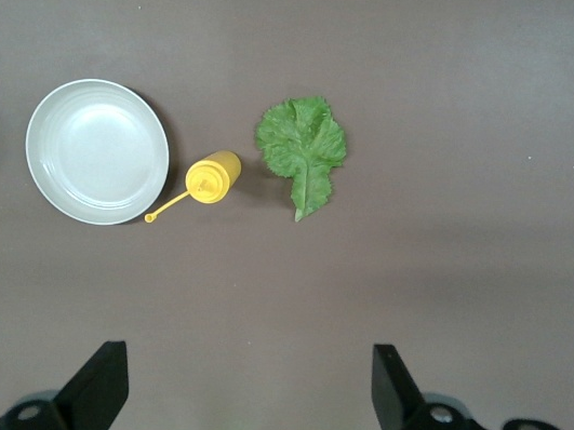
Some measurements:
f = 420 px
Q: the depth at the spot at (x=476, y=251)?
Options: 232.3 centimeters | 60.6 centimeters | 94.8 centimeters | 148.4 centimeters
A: 60.6 centimeters
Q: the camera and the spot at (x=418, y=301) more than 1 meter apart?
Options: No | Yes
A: No
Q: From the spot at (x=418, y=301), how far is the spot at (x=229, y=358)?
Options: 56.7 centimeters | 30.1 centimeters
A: 30.1 centimeters
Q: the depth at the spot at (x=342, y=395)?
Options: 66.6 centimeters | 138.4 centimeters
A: 66.6 centimeters
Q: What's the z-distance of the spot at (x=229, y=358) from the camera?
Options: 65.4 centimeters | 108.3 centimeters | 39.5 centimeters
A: 65.4 centimeters
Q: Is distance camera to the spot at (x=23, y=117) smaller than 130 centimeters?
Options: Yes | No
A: Yes
